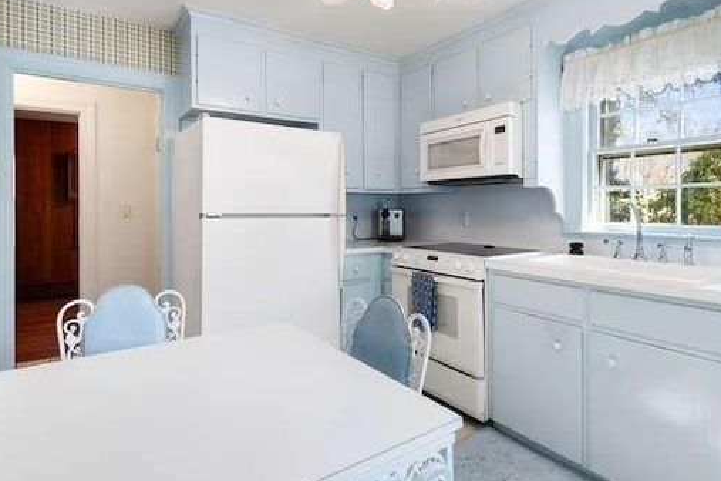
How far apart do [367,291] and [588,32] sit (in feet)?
6.82

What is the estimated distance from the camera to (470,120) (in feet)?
8.94

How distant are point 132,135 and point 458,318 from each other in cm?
332

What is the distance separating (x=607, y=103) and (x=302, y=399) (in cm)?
241

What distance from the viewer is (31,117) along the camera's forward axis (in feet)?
18.4

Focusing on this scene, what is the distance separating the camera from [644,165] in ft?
7.80

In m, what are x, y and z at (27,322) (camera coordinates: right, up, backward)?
(-3.48, -0.85, -4.77)

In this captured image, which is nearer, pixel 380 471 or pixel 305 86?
pixel 380 471

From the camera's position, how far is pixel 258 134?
2412 millimetres

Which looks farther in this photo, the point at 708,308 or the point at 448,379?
the point at 448,379

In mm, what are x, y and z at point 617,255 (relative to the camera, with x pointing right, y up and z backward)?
(1388, -78, -2367)

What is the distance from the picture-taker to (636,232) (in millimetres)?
2330

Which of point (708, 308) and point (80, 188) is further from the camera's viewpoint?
point (80, 188)

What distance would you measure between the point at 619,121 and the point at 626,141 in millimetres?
125

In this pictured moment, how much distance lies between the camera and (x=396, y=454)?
2.87ft

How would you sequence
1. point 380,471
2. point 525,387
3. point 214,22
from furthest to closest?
point 214,22 > point 525,387 > point 380,471

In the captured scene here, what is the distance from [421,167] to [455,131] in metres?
0.43

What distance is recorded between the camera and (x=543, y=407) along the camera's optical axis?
2.13 meters

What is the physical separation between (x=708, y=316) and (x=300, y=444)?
1.49 meters

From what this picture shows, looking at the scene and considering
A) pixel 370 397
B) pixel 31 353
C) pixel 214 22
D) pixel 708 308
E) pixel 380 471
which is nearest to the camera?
pixel 380 471

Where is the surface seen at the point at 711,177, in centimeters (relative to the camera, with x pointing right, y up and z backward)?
(171, 31, -211)

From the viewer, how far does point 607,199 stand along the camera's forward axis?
2.56 m

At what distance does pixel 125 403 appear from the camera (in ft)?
3.55
